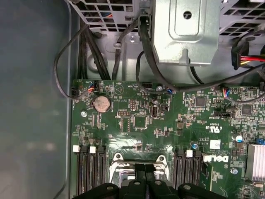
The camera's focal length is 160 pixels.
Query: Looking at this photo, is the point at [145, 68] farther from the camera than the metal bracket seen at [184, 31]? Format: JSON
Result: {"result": true}
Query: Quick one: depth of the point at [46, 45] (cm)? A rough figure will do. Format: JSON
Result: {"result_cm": 15}
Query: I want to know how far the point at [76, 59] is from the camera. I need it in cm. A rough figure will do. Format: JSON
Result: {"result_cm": 22}
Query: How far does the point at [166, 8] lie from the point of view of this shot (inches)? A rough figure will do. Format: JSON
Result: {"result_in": 5}
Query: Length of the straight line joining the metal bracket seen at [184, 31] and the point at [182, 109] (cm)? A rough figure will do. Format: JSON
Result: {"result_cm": 11}
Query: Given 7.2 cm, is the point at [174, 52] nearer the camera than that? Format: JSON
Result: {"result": false}
